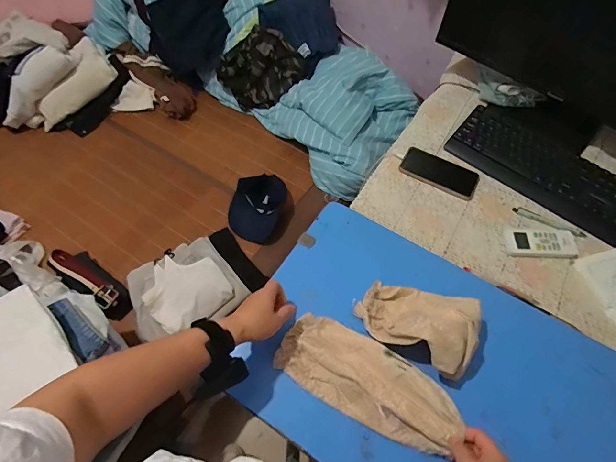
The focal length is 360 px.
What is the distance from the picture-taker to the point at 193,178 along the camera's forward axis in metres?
1.18

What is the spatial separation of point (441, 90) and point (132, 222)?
970mm

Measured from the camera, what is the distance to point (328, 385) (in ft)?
1.82

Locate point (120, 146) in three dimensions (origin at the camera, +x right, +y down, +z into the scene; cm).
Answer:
(-66.0, -29.7, 127.2)

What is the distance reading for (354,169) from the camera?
1115 mm

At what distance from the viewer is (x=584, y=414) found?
549 millimetres

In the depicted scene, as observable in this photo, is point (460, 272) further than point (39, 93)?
No

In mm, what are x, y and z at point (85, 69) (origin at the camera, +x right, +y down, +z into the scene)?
(-767, -558, 1247)

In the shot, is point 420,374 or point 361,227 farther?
point 361,227

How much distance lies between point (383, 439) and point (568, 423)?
0.945 feet

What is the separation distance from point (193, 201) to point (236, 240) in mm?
211

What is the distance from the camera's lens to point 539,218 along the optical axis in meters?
0.74

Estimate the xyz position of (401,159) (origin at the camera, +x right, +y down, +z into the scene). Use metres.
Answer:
(0.209, -0.159, 0.812)

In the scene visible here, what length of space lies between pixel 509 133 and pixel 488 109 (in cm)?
8.4

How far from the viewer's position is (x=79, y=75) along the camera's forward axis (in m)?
1.24

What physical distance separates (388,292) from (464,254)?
0.659 feet

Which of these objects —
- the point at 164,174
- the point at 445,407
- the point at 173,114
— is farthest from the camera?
the point at 173,114

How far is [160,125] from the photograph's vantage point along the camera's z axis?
4.269ft

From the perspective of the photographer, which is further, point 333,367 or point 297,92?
point 297,92

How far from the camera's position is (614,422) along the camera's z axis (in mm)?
532

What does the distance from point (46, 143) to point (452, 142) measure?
135.1 cm

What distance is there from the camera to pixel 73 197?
1094 millimetres

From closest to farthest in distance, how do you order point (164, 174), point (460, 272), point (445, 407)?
point (445, 407) → point (460, 272) → point (164, 174)
